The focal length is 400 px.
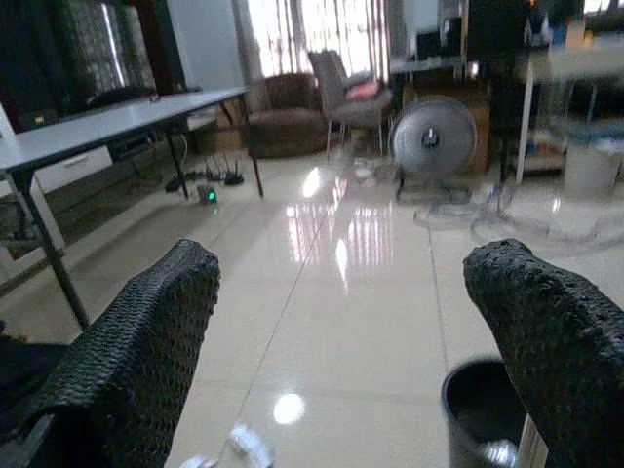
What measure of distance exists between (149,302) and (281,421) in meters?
1.04

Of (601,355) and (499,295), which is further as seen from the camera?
(499,295)

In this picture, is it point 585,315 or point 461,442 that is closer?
point 585,315

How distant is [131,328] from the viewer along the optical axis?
0.06 metres

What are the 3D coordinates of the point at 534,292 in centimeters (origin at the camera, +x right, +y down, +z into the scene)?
(4.3, 1.2, 7.5)

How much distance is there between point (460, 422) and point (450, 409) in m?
0.08

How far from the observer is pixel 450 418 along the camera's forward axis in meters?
0.66

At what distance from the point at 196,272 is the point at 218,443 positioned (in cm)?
103.8

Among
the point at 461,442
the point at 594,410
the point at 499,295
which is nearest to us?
the point at 594,410

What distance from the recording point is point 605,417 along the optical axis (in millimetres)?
64

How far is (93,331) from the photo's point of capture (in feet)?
0.22

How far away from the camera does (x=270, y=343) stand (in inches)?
49.37

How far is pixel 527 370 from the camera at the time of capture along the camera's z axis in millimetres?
78

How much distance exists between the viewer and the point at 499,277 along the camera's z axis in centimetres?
8.6

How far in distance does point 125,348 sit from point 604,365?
0.08m

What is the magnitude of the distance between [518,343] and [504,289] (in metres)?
0.01

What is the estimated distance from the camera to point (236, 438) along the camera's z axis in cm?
95.7

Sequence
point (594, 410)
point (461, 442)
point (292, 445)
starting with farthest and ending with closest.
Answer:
point (292, 445) > point (461, 442) > point (594, 410)

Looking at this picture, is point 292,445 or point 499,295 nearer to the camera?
point 499,295

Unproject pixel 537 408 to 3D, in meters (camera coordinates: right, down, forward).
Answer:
(0.044, 0.034, 0.077)

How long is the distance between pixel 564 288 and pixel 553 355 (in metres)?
0.01

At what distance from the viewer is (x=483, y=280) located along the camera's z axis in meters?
0.09

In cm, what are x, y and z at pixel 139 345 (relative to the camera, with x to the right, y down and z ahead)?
(-2.8, 1.8, 6.4)
